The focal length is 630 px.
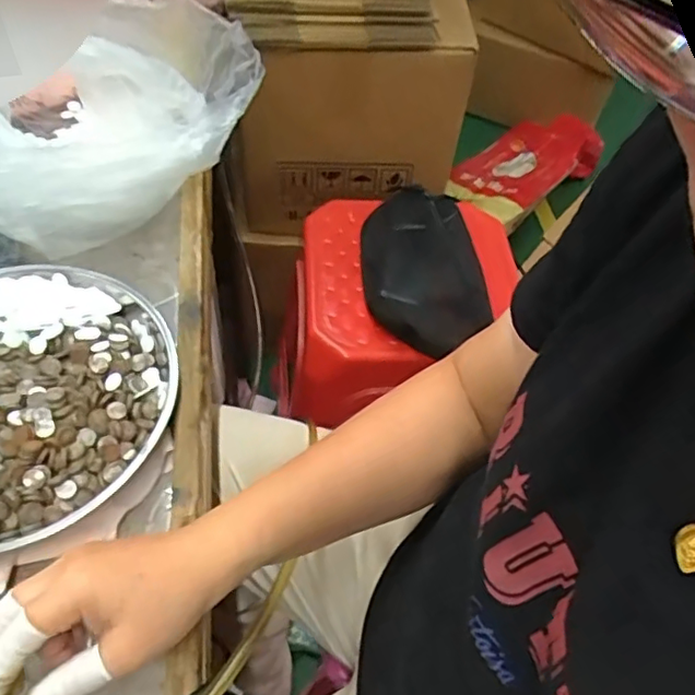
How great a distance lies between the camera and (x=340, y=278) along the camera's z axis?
79.5 cm

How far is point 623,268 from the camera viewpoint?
0.269 meters

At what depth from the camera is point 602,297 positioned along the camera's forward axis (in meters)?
0.273

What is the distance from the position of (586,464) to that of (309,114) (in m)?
0.688

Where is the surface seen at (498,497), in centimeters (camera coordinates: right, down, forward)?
(6.7, 6.7, 27.7)

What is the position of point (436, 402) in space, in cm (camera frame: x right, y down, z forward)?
(5.8, 3.6, 41.0)

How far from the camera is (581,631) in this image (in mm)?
227

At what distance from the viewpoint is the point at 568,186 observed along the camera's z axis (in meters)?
1.522

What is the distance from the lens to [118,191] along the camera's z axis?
51.1 centimetres

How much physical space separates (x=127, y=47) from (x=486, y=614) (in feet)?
1.702

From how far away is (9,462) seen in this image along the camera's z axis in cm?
39.7

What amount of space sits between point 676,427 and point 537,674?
0.121 m

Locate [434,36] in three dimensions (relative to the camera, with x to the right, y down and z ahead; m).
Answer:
(0.110, -0.392, 0.789)

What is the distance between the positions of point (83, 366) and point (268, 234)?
569 mm

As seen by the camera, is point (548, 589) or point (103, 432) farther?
point (103, 432)

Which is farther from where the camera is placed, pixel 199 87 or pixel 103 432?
pixel 199 87

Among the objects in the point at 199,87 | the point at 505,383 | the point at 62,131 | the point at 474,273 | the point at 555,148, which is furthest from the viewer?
the point at 555,148

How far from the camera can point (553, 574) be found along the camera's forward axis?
261 millimetres

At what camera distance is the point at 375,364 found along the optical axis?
76.3cm

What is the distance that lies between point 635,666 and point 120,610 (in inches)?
9.34

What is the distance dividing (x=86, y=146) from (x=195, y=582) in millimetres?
346

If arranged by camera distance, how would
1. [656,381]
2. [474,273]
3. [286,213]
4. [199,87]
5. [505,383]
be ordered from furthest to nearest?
1. [286,213]
2. [474,273]
3. [199,87]
4. [505,383]
5. [656,381]

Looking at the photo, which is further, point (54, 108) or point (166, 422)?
point (54, 108)
